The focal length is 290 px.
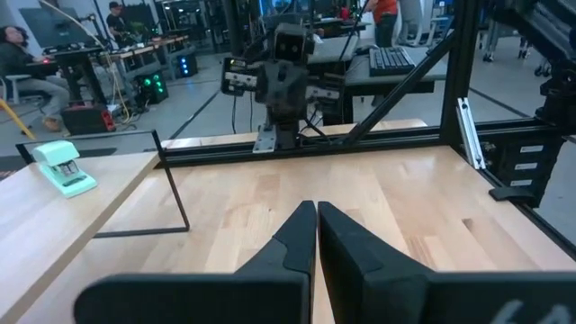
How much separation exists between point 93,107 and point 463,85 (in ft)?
12.674

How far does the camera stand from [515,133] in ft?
2.056

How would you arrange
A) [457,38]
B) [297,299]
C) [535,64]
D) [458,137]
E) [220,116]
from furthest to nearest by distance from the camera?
[535,64], [220,116], [458,137], [457,38], [297,299]

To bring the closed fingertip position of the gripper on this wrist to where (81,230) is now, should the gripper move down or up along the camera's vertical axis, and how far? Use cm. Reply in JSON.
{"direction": "down", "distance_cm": 4.2}

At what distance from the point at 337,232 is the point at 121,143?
421mm

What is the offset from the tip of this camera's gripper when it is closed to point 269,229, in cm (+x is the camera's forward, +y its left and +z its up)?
(35.0, 4.2, -8.3)

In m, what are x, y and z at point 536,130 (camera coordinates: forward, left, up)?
(0.622, -0.533, 0.073)

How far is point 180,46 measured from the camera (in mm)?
4620

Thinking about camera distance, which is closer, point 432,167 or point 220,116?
point 432,167

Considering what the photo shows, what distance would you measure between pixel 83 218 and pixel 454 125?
26.10 inches

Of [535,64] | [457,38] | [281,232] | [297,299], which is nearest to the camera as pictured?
[297,299]

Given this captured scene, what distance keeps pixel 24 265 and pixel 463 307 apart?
0.311m

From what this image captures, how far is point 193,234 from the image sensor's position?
0.470 metres

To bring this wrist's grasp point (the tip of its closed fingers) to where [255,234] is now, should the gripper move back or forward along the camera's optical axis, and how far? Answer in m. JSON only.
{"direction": "forward", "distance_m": 0.344}

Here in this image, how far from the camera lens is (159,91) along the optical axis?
4.417 meters

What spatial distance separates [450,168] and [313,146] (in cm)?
28.4

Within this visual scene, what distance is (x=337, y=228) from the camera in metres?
0.082

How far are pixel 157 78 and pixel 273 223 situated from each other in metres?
4.595

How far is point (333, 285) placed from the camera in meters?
0.082

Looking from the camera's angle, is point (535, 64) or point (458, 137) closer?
point (458, 137)

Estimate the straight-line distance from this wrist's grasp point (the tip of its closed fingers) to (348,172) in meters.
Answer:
0.491

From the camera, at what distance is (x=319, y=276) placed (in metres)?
0.367

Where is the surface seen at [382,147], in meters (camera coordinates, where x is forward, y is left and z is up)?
(0.656, -0.209, 0.040)

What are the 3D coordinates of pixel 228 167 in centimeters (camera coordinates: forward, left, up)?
(66.6, 14.1, -0.7)

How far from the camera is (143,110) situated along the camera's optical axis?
4222mm

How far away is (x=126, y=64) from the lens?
4.304 metres

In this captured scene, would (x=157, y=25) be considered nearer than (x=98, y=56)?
No
